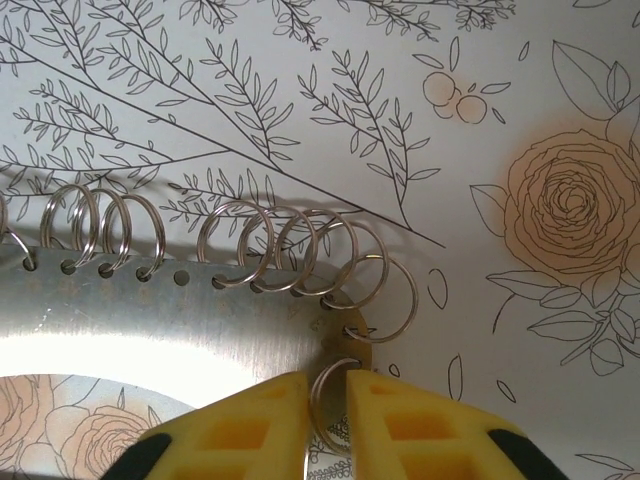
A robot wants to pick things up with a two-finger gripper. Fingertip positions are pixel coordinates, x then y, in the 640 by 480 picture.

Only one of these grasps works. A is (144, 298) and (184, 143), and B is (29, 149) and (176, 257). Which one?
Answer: A

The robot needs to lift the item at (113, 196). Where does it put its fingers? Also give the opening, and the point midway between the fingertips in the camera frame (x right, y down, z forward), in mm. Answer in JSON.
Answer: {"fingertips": [[106, 268], [132, 152]], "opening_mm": 32, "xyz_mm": [-55, -8, 106]}

